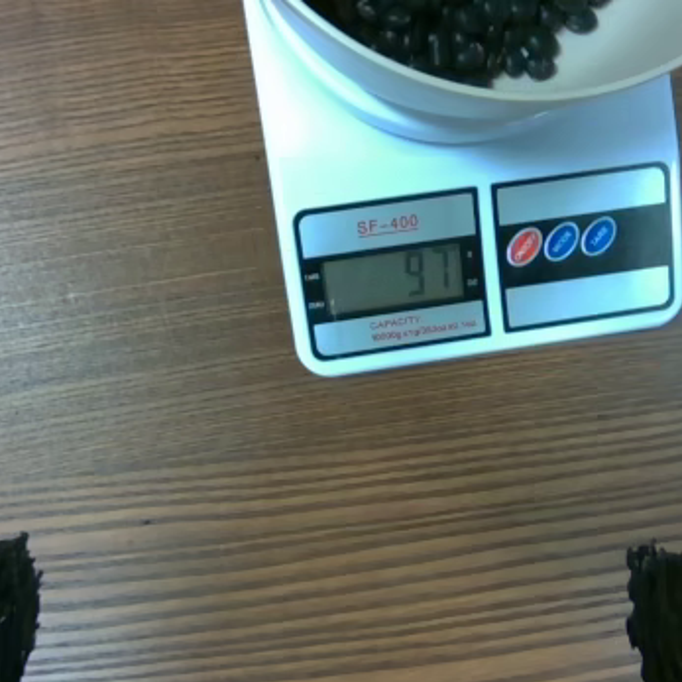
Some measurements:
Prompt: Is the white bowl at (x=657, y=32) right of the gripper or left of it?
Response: I'd say right.

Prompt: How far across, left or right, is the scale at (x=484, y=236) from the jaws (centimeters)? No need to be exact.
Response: Approximately 5 centimeters to the right.

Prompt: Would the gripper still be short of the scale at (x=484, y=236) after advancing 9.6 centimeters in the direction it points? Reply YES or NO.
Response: YES

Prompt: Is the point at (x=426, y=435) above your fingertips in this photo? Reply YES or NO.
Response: YES.

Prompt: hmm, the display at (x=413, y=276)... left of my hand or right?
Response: I'd say right.

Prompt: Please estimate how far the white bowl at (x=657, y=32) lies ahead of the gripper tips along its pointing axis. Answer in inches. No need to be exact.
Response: The white bowl at (x=657, y=32) is 5 inches ahead.

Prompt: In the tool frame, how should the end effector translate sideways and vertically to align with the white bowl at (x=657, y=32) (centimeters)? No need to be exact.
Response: Go 9 centimeters to the right and 8 centimeters up.

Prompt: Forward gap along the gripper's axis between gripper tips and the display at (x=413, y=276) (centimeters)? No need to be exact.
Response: 16 centimeters forward.

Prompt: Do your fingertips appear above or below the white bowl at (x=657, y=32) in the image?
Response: In the image, the fingertips are below the white bowl at (x=657, y=32).

